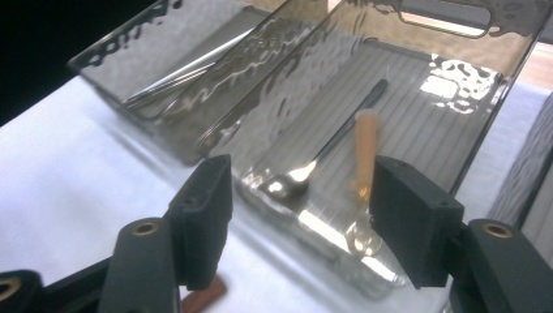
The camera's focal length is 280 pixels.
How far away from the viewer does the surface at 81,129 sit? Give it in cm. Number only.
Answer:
34.5
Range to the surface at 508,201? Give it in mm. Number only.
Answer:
214
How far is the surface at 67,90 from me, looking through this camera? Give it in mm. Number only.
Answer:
395
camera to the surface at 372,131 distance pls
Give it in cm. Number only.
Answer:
25.0
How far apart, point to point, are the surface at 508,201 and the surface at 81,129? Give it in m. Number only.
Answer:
0.440
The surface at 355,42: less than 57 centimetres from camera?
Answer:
yes
